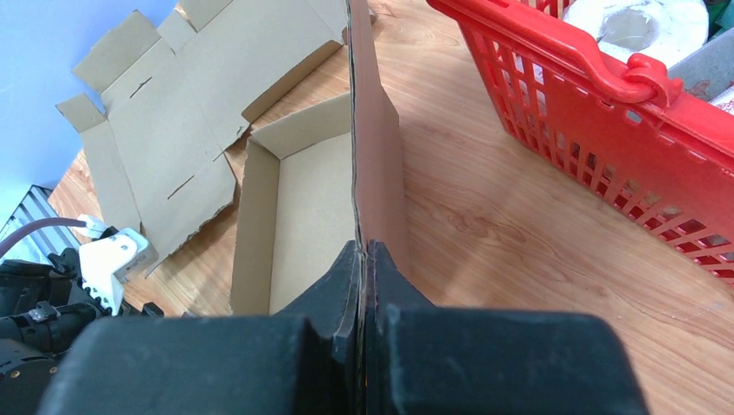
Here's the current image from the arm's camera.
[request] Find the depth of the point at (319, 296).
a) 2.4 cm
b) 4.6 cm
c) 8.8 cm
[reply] c) 8.8 cm
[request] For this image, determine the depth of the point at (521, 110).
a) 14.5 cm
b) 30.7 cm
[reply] b) 30.7 cm
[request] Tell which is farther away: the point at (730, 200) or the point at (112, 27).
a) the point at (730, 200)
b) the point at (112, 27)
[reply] b) the point at (112, 27)
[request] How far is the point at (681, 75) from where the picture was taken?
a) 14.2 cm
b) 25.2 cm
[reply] b) 25.2 cm
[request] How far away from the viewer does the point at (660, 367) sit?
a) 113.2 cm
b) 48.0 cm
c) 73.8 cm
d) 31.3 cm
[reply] d) 31.3 cm
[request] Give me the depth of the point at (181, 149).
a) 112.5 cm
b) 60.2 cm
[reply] b) 60.2 cm
